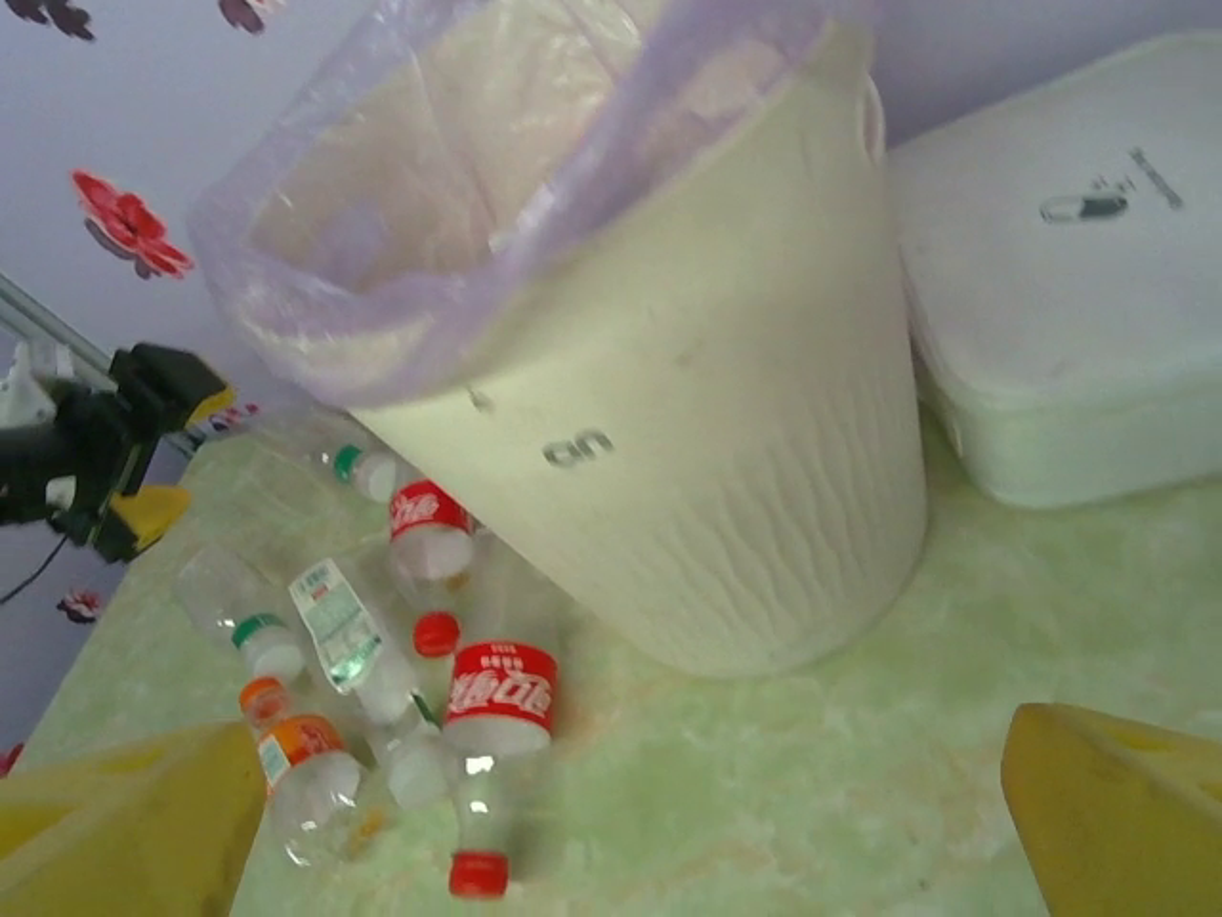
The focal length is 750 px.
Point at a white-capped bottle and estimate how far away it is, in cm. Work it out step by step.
Position in the image: (231, 602)
Opposite edges: (222, 644), (270, 585)
Span in the image = sqrt((270 - 222)^2 + (644 - 585)^2) = 76 px
True span ≈ 5.7 cm
Distance = focal length * true span / span in the image = 750 * 5.7 / 76 = 56.2 cm
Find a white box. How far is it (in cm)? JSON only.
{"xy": [1062, 209], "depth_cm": 40.5}
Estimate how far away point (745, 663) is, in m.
0.400
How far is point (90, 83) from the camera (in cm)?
58.8
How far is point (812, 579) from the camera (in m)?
0.339
